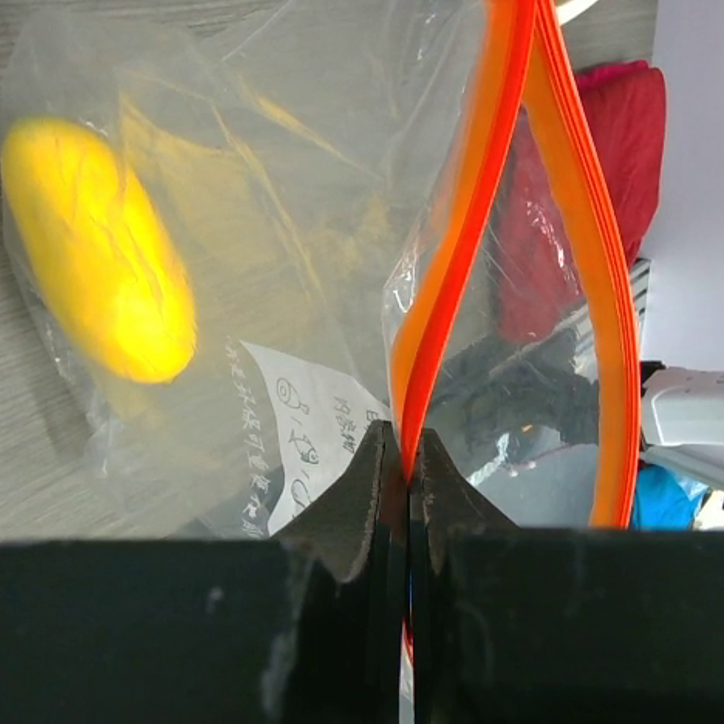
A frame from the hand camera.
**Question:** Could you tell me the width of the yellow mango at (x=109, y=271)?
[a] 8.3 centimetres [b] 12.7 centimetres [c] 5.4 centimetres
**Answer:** [c]

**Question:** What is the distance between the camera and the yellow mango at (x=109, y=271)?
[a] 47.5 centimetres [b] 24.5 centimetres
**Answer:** [b]

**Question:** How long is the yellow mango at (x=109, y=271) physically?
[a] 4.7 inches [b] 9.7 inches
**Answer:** [a]

